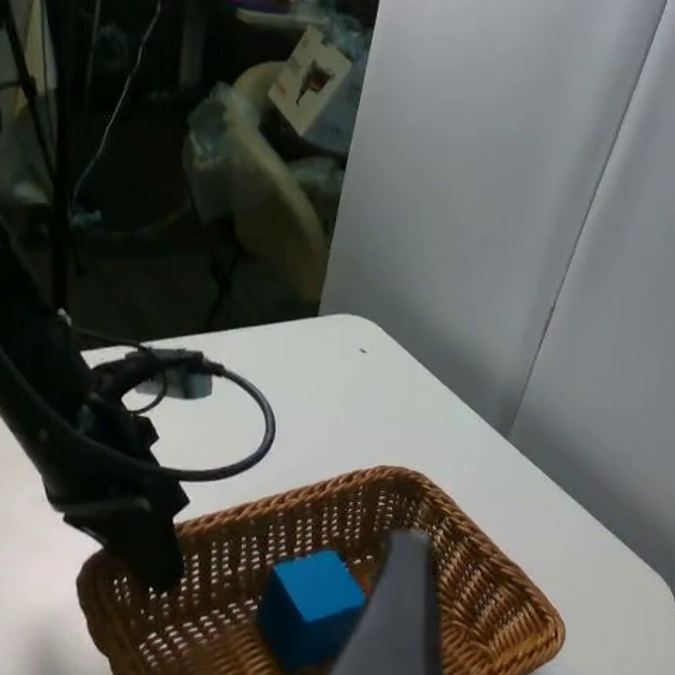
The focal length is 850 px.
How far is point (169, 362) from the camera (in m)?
0.57
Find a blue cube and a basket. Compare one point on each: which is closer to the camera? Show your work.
Blue cube: at (314, 608), depth ≈ 56.4 cm
Basket: at (476, 563), depth ≈ 64.3 cm
Depths: 56.4 < 64.3
Closer to the camera: blue cube
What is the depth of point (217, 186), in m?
2.25
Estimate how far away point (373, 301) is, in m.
1.16
